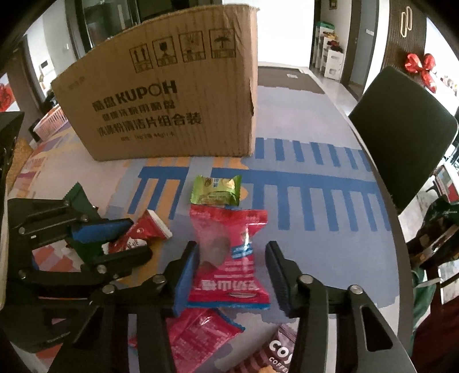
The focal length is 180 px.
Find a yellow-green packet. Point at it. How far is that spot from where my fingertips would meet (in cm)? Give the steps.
Where the fingertips would meet: pixel (233, 246), depth ~ 12.9 cm
Yellow-green packet: pixel (216, 190), depth ~ 14.6 cm
Forward = object depth - fingertip depth = 14.6 - 12.9 = 1.7 cm
Right of the fingertips ~ -1.4 cm
Down from the fingertips ~ -4.2 cm
Straight-line distance = sqrt(forward**2 + right**2 + down**2) = sqrt(1.7**2 + (-1.4)**2 + (-4.2)**2) = 4.7 cm
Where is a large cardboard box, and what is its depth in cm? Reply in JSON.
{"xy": [172, 97], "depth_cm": 12.3}
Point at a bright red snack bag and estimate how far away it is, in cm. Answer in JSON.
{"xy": [230, 258], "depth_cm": 9.9}
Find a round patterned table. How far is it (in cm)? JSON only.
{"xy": [315, 200], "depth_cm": 15.0}
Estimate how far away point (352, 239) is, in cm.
12.6
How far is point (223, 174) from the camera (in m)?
0.173
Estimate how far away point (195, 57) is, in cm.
9.3
